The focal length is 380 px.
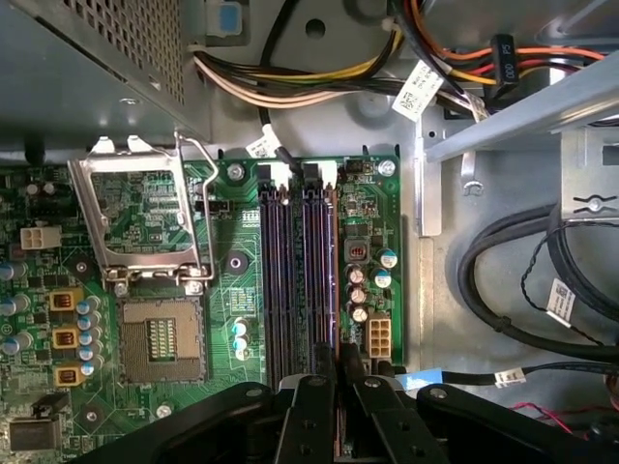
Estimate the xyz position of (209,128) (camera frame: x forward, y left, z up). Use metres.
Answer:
(0.188, 0.050, 0.053)

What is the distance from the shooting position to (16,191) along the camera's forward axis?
18.0 cm

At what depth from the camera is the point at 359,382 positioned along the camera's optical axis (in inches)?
4.78

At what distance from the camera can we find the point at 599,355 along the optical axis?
0.582 feet

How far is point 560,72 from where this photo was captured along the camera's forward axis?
17.7 centimetres

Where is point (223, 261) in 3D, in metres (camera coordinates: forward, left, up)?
(0.184, 0.042, -0.012)

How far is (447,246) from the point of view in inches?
7.84

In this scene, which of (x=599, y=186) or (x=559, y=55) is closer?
(x=599, y=186)

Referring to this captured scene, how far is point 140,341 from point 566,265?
0.661 ft

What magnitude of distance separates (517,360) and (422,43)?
0.17 metres

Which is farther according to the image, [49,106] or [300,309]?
[300,309]

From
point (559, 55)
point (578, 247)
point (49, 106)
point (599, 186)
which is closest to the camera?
point (49, 106)

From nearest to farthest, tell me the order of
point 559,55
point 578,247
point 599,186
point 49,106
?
point 49,106, point 599,186, point 559,55, point 578,247

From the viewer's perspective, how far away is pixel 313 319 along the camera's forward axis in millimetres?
175

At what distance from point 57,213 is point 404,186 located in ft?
0.55

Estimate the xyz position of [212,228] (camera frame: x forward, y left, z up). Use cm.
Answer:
(18.3, 4.7, 0.4)

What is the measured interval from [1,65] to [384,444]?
0.389 feet

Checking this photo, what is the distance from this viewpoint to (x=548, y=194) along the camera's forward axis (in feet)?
0.64

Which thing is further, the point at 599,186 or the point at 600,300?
the point at 600,300

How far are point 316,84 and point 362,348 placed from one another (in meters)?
0.13

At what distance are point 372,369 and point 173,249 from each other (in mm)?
109

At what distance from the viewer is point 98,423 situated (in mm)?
188

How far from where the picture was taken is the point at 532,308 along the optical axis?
201 millimetres
